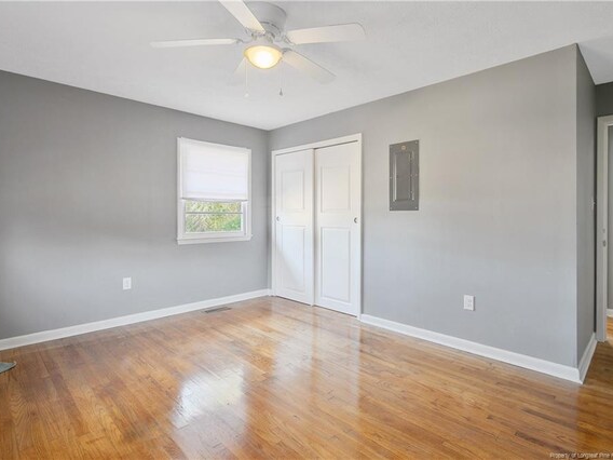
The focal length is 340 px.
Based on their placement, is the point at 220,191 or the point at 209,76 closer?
the point at 209,76

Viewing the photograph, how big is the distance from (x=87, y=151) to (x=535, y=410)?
4.34 meters

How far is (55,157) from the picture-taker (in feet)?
11.1

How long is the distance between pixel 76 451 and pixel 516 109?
12.0ft

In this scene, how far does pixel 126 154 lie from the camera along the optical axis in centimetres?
381

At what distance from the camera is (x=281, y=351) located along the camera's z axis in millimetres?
3031

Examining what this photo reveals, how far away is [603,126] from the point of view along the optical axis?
310cm

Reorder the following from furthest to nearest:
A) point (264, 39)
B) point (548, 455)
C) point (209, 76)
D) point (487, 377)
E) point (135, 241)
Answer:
point (135, 241), point (209, 76), point (487, 377), point (264, 39), point (548, 455)

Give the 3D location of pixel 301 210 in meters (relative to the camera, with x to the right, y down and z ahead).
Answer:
(-0.06, -0.27, 4.66)

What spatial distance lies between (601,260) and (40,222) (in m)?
5.27

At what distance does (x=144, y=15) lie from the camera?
2.20 metres

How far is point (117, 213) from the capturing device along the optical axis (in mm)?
3759

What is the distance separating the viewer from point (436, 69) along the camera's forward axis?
2.89 metres

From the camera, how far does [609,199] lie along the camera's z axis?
389cm

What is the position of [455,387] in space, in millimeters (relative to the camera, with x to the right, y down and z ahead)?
(1049, 1099, 2360)

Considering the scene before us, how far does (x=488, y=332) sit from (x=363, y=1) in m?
2.67

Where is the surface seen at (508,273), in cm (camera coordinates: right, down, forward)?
(167, 36, 276)

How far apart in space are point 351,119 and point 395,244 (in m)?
1.56

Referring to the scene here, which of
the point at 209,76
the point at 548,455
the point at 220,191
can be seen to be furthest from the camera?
the point at 220,191

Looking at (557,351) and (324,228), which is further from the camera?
(324,228)

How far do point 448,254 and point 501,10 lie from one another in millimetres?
1905

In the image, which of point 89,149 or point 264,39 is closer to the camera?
point 264,39

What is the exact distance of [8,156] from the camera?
3140 mm
